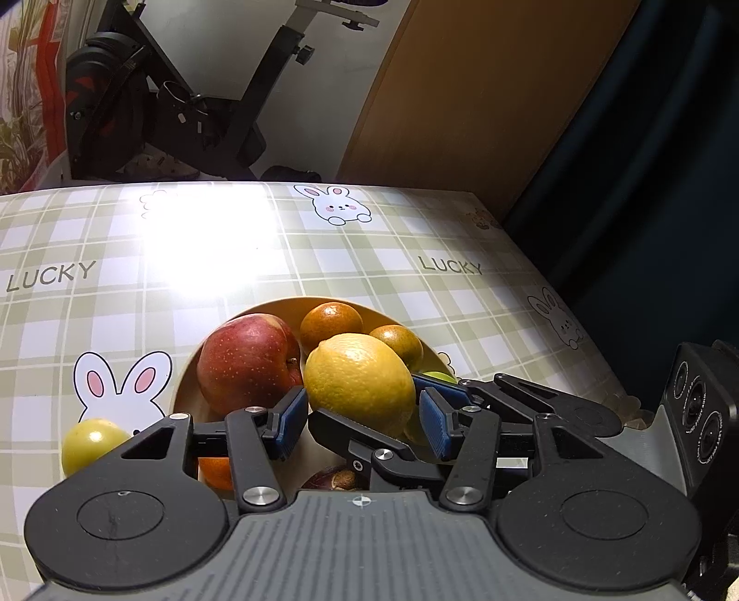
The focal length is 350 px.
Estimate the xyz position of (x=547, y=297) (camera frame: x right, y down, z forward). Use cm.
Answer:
(25.6, -2.2, 43.1)

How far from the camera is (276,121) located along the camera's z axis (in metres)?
1.072

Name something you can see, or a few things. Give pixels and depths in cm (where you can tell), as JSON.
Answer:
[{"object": "green fruit", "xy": [93, 444], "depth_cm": 11.7}, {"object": "yellow lemon", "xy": [360, 384], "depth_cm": 15.4}, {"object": "dark fruit", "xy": [333, 479], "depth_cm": 15.0}, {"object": "wooden panel", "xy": [485, 93], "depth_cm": 43.5}, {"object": "beige bowl", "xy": [277, 310]}, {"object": "table", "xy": [416, 259], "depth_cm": 37.1}]

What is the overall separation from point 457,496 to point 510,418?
11.4 cm

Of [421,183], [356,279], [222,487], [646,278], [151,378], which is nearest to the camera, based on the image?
[222,487]

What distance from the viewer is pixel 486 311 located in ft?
1.176

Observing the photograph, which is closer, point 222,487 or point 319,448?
point 222,487

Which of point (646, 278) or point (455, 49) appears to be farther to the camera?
point (455, 49)

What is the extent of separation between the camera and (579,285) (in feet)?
1.543

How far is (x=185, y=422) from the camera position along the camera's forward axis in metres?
0.088

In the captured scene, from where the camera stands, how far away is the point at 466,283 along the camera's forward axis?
0.377 metres

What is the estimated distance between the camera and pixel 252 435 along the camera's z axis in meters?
0.087

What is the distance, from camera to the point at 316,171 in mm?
1222

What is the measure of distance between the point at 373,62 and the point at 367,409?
1.169m

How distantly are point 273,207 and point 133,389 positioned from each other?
9.34 inches

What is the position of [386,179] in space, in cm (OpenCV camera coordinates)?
(4.1, -23.4, 57.3)

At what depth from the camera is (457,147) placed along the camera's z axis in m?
0.513

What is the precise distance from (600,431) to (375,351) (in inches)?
4.89
